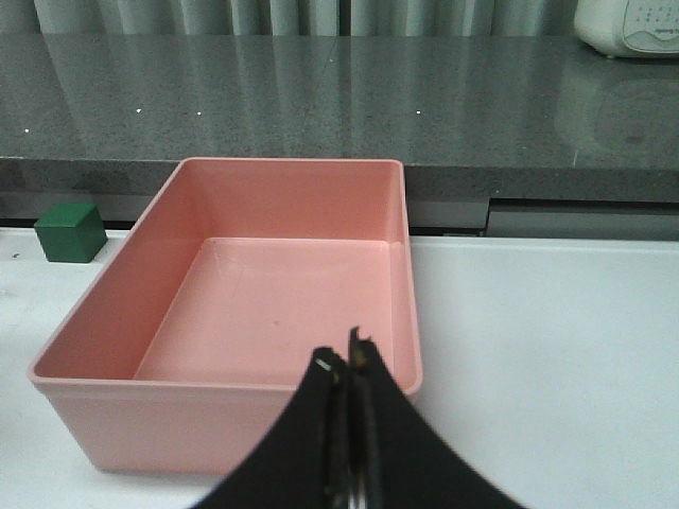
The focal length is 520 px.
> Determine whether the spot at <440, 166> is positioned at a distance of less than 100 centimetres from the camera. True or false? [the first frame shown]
true
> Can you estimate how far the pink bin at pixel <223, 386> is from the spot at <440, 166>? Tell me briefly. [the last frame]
That's roughly 36.5 centimetres.
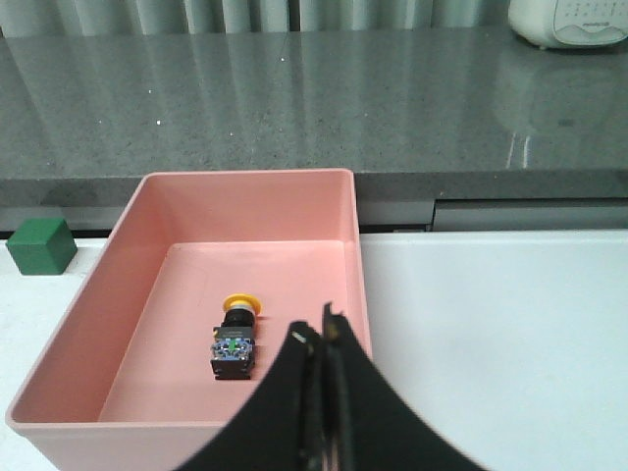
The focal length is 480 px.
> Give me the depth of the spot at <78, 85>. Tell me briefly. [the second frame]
I'd say 83.2 centimetres.
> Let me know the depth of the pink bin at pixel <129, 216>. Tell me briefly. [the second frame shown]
49.8 centimetres, roughly.
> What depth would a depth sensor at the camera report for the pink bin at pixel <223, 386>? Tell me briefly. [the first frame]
30.7 centimetres.
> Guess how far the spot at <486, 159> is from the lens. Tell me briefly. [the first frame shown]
58.7 centimetres, roughly.
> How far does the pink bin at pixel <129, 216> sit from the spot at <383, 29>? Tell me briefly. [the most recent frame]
Estimated: 79.2 centimetres.
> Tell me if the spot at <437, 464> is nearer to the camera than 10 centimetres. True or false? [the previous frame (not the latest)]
true
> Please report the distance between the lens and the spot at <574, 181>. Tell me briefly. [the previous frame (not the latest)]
The camera is 57.2 centimetres from the spot at <574, 181>.
